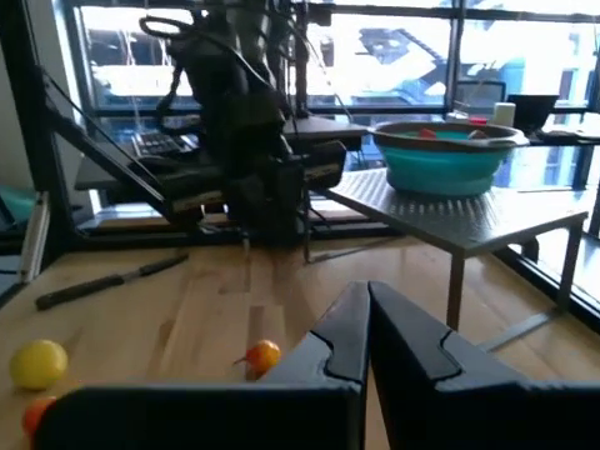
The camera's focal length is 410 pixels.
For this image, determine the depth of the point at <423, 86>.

Looks like 3.3 metres.

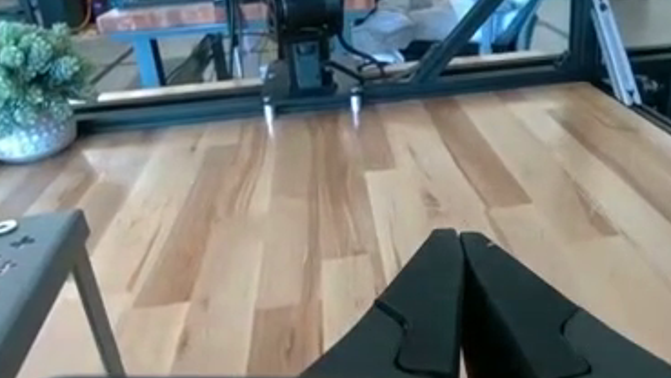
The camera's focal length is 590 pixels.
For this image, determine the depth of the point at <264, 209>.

Looks like 0.5 metres.

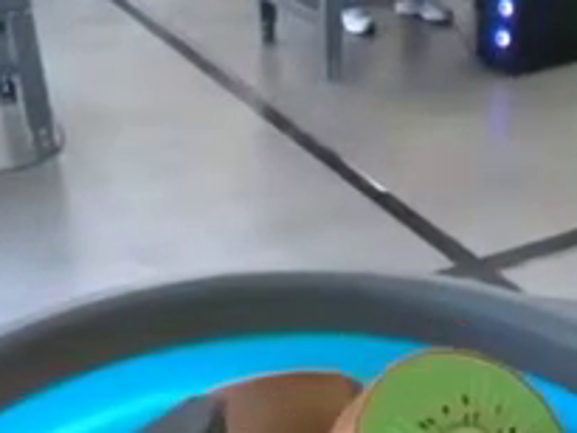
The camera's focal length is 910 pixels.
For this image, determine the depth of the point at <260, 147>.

Looks like 3.1 metres.

